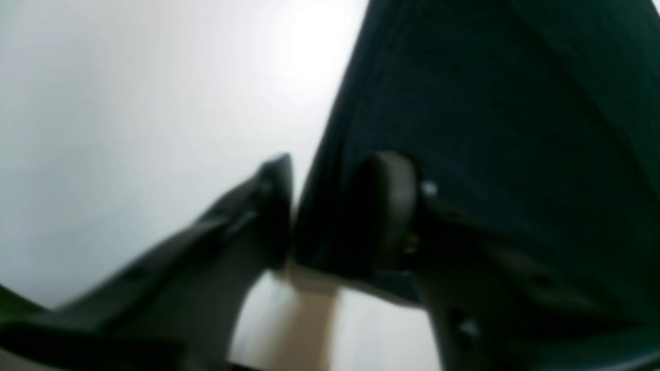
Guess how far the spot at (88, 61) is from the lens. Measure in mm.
88 mm.
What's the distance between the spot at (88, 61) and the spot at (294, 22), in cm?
7 cm.
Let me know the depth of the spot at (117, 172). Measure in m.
0.09 m.
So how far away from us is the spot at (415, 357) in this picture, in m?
0.15 m.
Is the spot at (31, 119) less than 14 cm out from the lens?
Yes.
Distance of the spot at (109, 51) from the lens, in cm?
9 cm.
